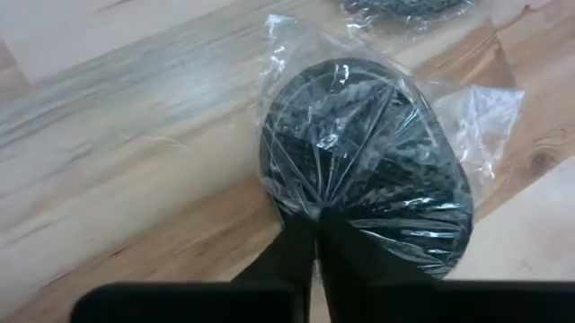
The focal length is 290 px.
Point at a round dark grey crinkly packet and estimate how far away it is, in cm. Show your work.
Position in the image: (358, 160)
Opposite edges: (265, 118), (470, 193)
Span in the image = √((470 − 265)² + (193 − 118)²) = 218 px
Real span ≈ 9.0 cm
Distance = focal length × real span / span in the image = 290 × 9.0 / 218 = 12.0 cm
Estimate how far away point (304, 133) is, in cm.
11.0
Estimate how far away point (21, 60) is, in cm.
9.2
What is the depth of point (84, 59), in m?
0.096
